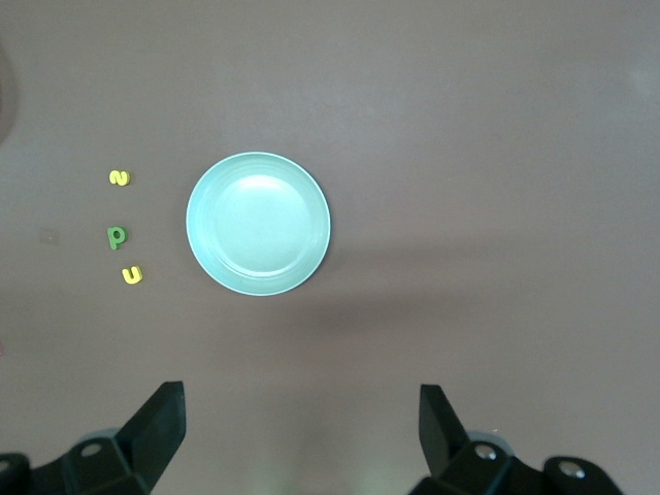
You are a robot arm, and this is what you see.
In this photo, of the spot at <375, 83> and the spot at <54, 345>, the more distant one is the spot at <54, 345>.
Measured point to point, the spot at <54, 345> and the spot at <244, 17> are 56 cm apart.
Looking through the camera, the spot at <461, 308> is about 58 cm away.
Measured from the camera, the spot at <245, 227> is 57 cm away.
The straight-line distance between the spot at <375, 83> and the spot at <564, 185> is 30 cm.
